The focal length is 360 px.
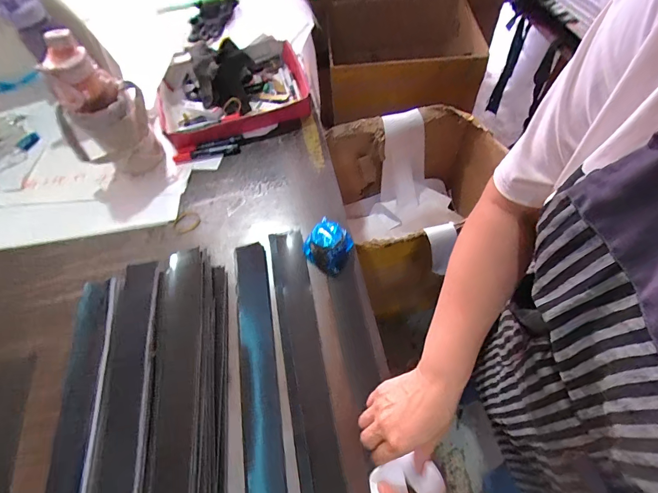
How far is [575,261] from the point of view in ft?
0.917

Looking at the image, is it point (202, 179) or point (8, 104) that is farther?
point (8, 104)

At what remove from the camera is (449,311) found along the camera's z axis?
39.7 centimetres

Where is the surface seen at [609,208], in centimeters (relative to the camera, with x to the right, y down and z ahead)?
(19.1, -2.6, 24.5)

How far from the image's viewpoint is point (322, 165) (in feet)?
2.343

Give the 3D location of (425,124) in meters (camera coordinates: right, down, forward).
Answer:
(0.315, -0.399, 1.170)

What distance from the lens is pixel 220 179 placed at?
0.710 metres

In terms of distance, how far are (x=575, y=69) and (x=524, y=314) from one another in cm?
24.8

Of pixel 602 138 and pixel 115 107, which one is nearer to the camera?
pixel 602 138

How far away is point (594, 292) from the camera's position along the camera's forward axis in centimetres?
26.7

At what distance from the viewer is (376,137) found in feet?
3.719

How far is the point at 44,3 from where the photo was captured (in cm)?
64.7

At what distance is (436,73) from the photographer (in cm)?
129.8

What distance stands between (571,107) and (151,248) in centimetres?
63.5

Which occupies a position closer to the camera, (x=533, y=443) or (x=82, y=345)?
(x=533, y=443)

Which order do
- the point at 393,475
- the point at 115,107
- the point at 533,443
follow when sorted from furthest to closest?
the point at 115,107 > the point at 533,443 > the point at 393,475

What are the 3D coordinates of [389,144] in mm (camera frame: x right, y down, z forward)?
(194, -328, 1156)

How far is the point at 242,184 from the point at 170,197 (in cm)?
13.8

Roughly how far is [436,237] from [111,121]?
0.723 meters

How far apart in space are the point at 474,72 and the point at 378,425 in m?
1.303

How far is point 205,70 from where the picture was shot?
800 mm

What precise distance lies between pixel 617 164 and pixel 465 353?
0.227 metres

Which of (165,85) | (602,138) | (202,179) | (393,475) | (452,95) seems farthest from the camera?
(452,95)
